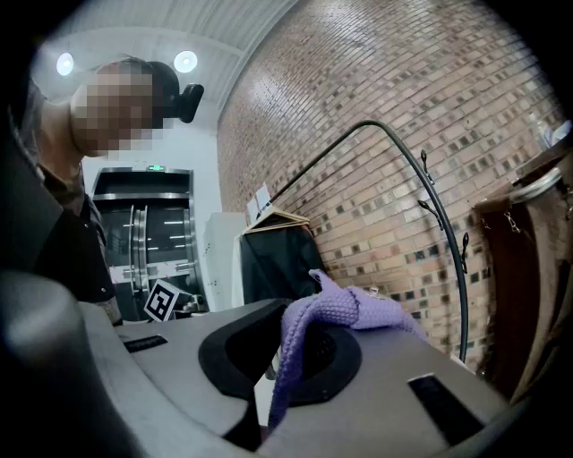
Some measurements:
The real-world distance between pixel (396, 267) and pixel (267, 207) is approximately 90 centimeters.
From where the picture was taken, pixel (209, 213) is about 242 centimeters away.
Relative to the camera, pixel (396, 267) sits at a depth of 55 centimeters.
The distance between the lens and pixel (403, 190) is 52 centimeters.
